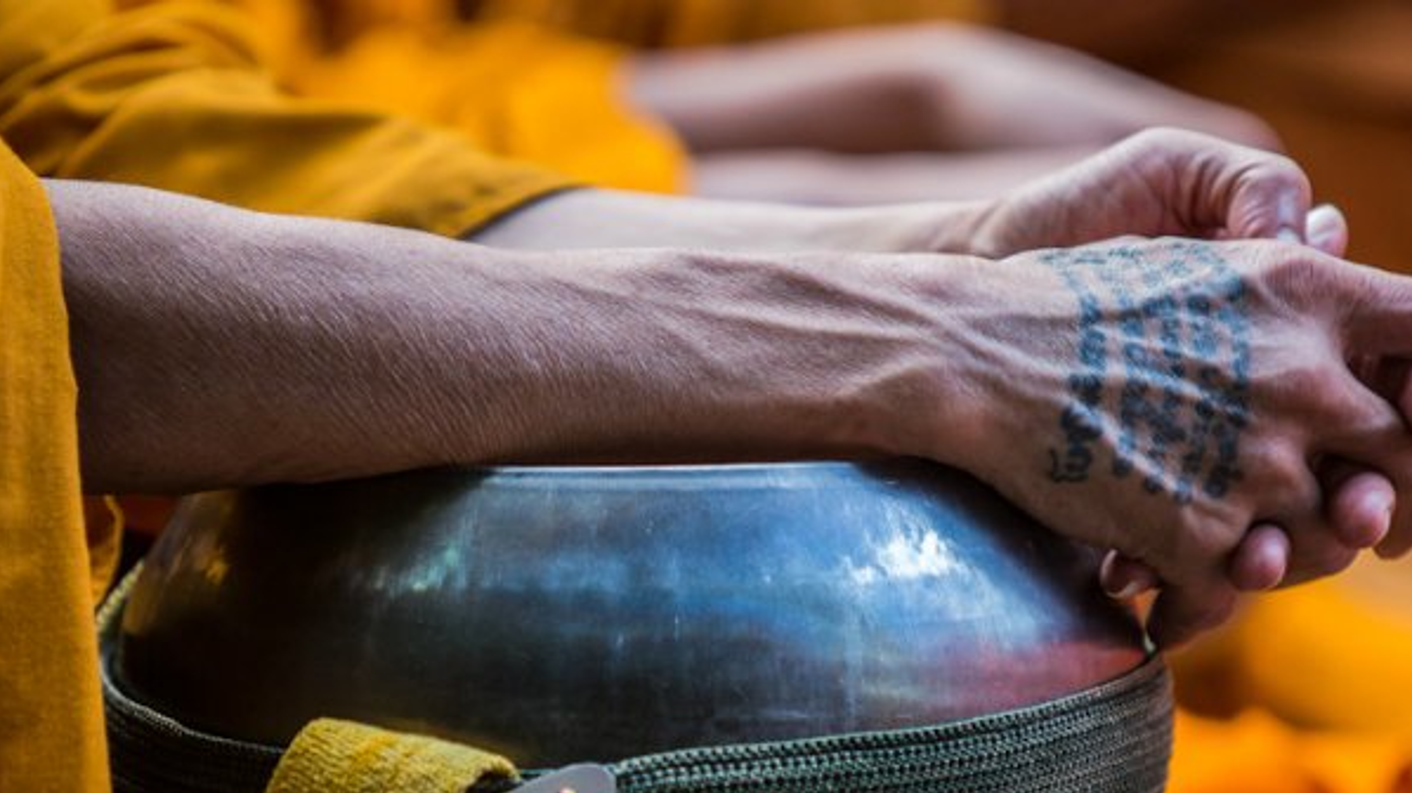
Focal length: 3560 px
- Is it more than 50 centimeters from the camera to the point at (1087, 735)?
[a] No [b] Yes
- [b] Yes
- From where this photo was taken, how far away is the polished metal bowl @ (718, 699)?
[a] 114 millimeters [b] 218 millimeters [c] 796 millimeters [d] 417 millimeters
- [c] 796 millimeters
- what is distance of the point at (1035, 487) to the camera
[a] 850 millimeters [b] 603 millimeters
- [a] 850 millimeters
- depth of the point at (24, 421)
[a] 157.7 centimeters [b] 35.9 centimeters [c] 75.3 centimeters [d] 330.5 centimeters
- [c] 75.3 centimeters
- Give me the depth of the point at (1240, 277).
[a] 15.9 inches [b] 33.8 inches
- [b] 33.8 inches
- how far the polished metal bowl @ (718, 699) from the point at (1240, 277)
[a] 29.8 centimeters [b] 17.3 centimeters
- [b] 17.3 centimeters
